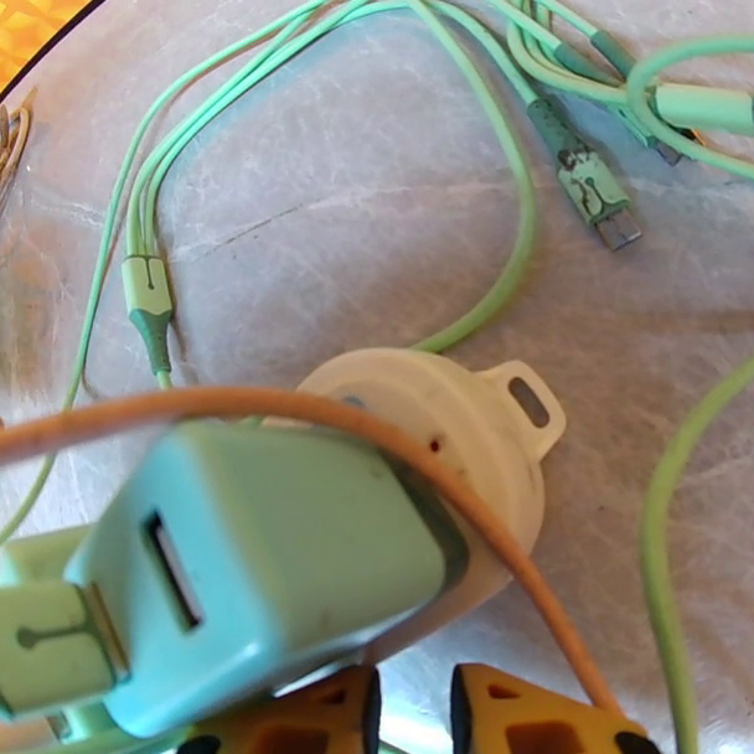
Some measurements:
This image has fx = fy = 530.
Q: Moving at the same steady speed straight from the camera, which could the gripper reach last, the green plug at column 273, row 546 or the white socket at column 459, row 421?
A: the white socket
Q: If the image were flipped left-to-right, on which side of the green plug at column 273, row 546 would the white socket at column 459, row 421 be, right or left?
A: left
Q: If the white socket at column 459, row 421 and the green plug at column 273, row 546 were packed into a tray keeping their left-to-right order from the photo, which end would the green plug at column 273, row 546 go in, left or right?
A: left
